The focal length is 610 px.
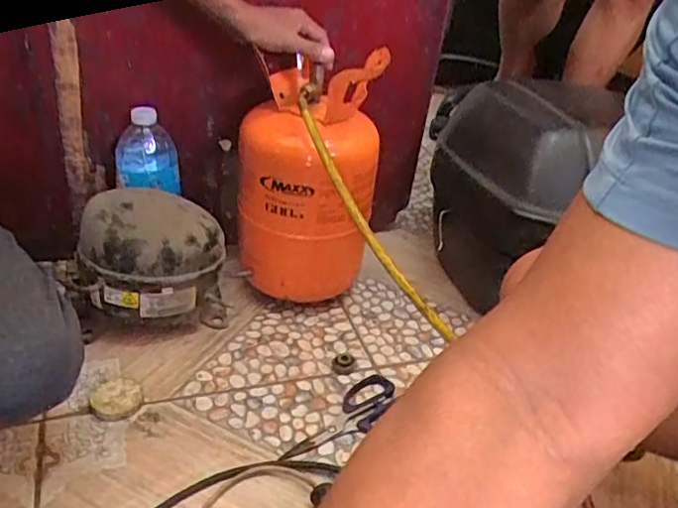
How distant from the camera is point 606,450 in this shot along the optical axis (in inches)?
10.91

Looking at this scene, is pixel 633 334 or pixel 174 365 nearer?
pixel 633 334

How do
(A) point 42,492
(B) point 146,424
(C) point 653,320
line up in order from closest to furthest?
(C) point 653,320, (A) point 42,492, (B) point 146,424

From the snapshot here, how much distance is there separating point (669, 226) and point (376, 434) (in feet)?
0.527

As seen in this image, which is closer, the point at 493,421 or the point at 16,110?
the point at 493,421

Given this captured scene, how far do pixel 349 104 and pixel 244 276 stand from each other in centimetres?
26.5

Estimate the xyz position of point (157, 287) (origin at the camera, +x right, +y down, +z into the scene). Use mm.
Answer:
(-217, 40, 730)

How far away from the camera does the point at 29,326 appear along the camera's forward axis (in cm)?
50.8

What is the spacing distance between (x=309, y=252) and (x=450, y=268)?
23.6 cm

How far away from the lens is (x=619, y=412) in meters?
0.269

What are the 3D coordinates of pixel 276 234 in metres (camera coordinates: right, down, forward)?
(-0.081, -0.025, 0.783)

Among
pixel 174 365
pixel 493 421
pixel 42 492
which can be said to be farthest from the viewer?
pixel 174 365

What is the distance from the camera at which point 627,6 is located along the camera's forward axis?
1.123 metres

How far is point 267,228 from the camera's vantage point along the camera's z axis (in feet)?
2.574

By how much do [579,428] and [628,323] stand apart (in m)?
0.056

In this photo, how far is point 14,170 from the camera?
834 millimetres

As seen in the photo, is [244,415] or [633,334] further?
[244,415]

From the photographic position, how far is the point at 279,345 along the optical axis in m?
0.810

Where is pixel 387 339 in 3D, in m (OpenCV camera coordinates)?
(0.067, 0.120, 0.852)

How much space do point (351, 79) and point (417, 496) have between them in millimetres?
554

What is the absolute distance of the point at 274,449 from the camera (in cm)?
67.0

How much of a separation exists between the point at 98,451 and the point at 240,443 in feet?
0.485

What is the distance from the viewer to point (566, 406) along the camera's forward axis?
27.8 cm
